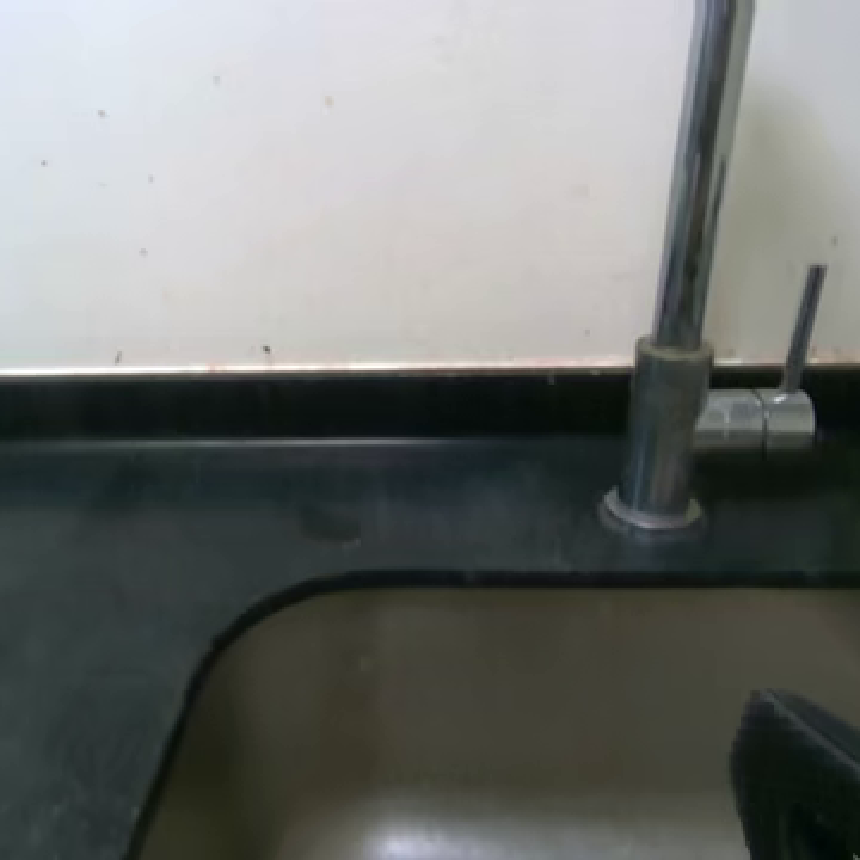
**How far ahead, along the approach direction, is the faucet from the gripper fingers?
Options: 28.8 cm | 42.6 cm**
28.8 cm

**Side offset from my fingertips to the faucet?
Options: left 16.2 cm | right 16.2 cm**
right 16.2 cm

